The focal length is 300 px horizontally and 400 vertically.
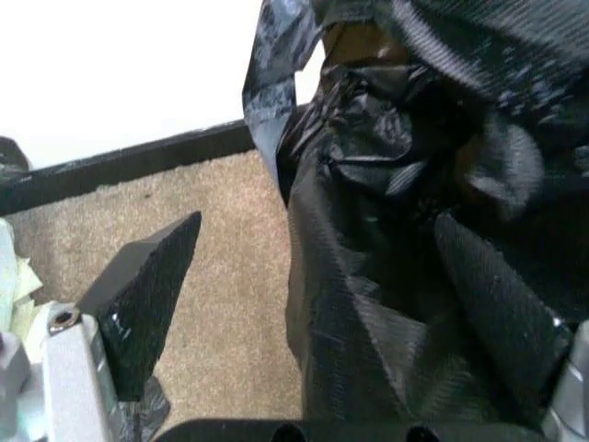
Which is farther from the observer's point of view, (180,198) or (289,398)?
(180,198)

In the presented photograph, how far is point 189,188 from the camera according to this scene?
49.1 centimetres

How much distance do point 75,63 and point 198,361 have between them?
311 millimetres

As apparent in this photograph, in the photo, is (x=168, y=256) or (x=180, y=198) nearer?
(x=168, y=256)

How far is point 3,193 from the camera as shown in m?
0.427

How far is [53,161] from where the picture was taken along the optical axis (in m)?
0.434

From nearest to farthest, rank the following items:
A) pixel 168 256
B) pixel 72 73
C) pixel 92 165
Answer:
pixel 168 256, pixel 72 73, pixel 92 165

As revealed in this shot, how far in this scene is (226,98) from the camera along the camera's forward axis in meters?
0.441

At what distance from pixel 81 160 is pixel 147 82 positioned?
0.156 meters

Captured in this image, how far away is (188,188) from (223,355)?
21.9cm

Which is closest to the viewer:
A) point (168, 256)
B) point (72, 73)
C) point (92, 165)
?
point (168, 256)

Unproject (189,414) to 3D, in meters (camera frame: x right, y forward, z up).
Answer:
(-0.126, 0.356, -0.173)

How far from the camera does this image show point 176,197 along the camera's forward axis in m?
0.483

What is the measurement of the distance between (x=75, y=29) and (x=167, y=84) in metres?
0.106

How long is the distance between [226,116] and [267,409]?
1.058 feet

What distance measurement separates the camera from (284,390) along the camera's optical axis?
0.367m

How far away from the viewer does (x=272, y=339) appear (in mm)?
393

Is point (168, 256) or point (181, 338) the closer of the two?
point (168, 256)

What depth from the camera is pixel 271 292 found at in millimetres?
419

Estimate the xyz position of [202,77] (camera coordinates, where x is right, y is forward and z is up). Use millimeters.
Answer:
(-124, 407, 152)

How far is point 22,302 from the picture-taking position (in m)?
0.369

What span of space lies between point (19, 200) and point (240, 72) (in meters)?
0.366

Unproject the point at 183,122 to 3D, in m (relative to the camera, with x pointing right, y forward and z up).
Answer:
(-0.168, 0.452, 0.116)
